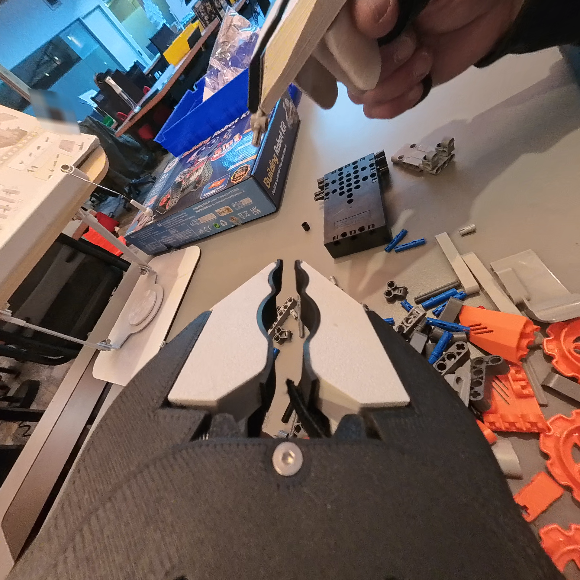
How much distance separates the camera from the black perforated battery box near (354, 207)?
23.0cm
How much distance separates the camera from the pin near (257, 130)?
12.8cm
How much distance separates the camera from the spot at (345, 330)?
8.6cm
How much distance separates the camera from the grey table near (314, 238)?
27.4cm
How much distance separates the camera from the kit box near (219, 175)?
34.4cm
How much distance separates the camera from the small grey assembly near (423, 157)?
22.7cm
